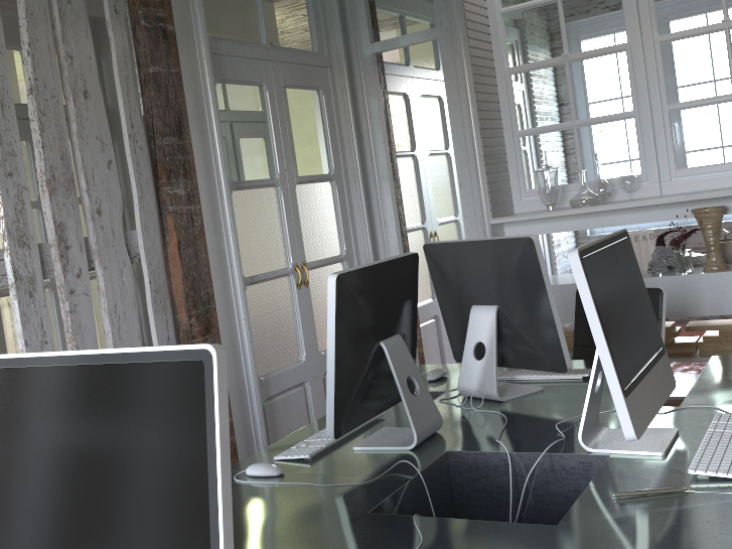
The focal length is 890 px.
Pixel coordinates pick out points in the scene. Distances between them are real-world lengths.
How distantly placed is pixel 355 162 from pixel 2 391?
3302mm

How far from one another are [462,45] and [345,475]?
9.11 ft

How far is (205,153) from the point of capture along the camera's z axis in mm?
3519

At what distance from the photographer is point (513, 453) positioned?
219 cm

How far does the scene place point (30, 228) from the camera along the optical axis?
2.77 m

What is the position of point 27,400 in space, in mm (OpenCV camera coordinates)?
(-536, 200, 1388)

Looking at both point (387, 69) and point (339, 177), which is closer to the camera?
point (339, 177)

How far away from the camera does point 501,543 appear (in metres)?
1.65

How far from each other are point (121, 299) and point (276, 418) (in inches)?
42.1

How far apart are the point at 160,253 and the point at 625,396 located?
194 cm

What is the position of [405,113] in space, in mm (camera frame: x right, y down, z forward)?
(233, -963, 5327)

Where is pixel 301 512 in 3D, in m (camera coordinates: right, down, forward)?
(-0.14, 0.51, 1.95)

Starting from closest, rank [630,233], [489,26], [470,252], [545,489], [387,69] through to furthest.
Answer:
[545,489], [470,252], [630,233], [489,26], [387,69]

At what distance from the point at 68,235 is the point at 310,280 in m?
1.53

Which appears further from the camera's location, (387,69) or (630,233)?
(387,69)

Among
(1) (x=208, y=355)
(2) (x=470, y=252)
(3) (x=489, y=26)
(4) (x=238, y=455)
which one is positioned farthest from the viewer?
(3) (x=489, y=26)

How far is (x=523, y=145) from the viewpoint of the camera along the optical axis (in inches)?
184

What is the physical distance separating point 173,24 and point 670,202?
2389 mm

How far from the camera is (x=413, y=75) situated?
5.41m

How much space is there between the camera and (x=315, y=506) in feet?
6.47

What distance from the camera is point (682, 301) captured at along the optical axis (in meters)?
4.08

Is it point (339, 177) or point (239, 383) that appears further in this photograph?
point (339, 177)

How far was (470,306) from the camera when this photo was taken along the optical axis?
283 centimetres
